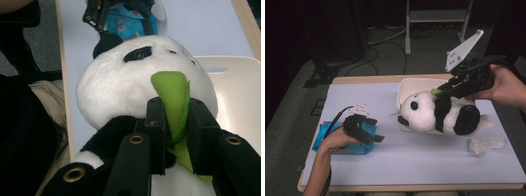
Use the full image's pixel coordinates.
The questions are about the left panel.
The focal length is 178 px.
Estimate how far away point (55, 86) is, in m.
0.50
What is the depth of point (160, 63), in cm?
12.9
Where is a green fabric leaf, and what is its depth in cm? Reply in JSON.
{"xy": [173, 107], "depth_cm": 9.7}
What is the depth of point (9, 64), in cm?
109.5
